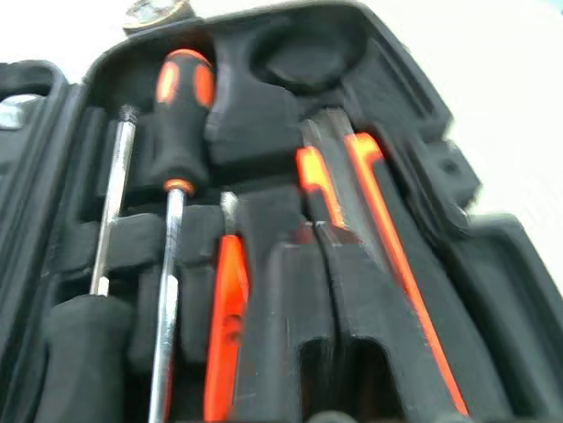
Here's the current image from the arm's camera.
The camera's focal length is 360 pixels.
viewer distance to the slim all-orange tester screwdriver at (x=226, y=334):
3.8 inches.
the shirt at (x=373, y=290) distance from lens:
Not in view.
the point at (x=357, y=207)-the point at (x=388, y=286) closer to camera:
The point at (x=388, y=286).
